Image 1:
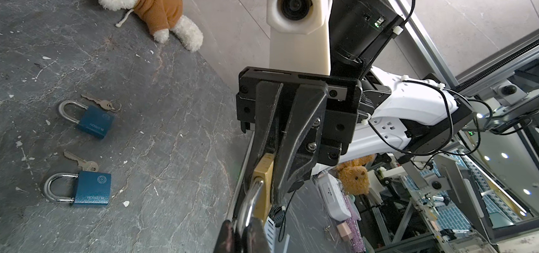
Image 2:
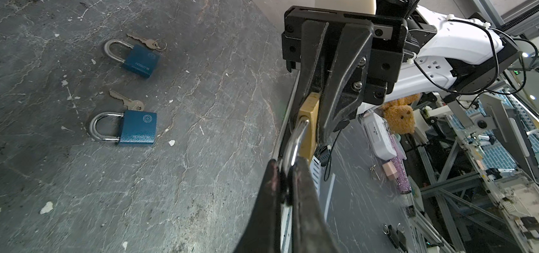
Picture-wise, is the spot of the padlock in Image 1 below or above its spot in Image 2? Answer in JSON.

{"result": "below"}

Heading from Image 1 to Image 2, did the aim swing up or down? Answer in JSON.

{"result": "down"}

